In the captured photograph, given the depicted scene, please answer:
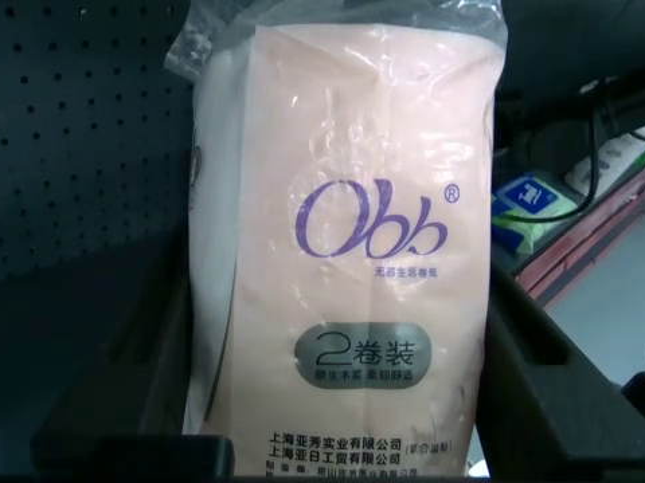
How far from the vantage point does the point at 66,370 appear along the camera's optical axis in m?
0.375

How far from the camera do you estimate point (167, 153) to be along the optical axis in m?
0.479

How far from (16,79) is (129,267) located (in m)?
0.216

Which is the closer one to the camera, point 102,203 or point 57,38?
point 57,38

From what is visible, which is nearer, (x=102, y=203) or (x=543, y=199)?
(x=102, y=203)

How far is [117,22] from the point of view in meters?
0.368

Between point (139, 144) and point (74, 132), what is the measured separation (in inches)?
2.62

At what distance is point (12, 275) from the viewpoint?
1.379 feet

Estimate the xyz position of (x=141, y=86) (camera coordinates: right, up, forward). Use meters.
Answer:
(-0.178, 0.152, 0.417)

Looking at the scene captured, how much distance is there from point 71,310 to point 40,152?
0.156 meters

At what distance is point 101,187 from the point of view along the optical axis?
44.5 cm

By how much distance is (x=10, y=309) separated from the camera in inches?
15.68

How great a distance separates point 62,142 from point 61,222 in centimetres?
8.6

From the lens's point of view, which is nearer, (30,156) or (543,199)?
(30,156)

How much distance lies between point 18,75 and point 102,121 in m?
0.081

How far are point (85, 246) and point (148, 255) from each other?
2.71 inches

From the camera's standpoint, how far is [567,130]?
472 millimetres

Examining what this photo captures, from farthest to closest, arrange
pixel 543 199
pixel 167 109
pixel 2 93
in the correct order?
pixel 543 199
pixel 167 109
pixel 2 93

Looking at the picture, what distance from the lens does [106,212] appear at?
0.463 metres

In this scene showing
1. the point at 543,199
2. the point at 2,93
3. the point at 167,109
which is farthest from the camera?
the point at 543,199

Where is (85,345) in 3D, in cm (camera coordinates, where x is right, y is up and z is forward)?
(-22.7, -9.9, 39.8)

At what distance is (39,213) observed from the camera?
0.412m

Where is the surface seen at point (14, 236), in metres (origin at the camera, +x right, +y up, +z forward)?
(-0.304, 0.005, 0.406)
